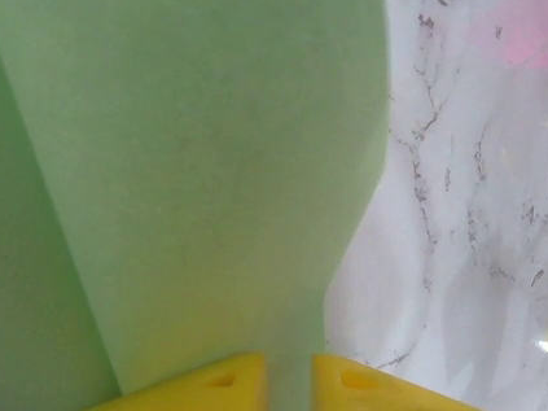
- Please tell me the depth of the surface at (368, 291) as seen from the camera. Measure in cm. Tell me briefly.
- 11.9 cm or so.
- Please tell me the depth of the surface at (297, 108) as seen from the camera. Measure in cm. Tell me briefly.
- 8.7 cm or so.
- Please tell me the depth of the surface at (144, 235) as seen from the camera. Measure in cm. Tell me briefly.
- 7.0 cm or so.
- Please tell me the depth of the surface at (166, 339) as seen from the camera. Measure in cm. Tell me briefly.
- 7.7 cm or so.
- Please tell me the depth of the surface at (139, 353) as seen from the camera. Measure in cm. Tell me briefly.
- 7.4 cm or so.
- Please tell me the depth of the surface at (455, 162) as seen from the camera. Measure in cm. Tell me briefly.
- 13.7 cm or so.
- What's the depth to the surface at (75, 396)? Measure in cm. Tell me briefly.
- Maybe 6.9 cm.
